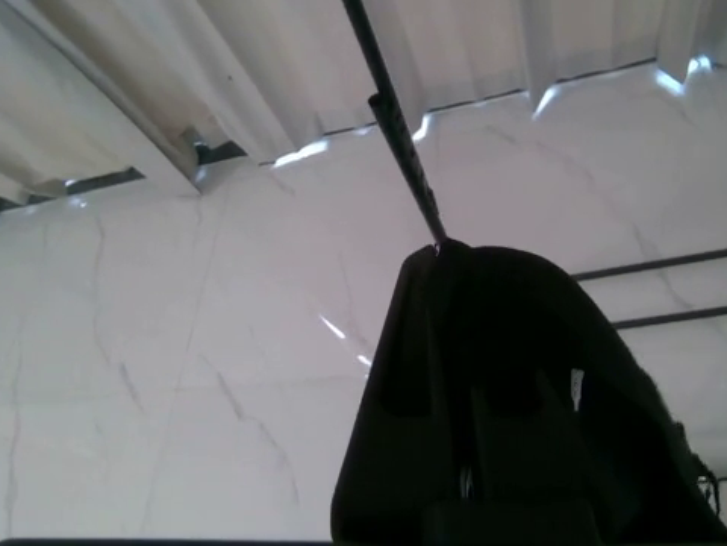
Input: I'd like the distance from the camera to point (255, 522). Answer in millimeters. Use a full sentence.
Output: Point (255, 522) appears at a camera distance of 1179 mm.
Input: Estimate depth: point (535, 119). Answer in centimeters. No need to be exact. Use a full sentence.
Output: From the viewpoint of this photo, point (535, 119) is 147 cm away.
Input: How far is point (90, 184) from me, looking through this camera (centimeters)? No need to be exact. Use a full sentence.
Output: The range from the camera to point (90, 184) is 208 cm.
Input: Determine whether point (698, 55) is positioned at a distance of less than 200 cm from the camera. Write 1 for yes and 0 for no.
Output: 1
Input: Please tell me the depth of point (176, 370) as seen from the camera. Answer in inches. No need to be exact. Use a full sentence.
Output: Along the camera's viewing axis, point (176, 370) is 59 in out.
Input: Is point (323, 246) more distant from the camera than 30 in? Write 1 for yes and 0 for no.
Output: 1
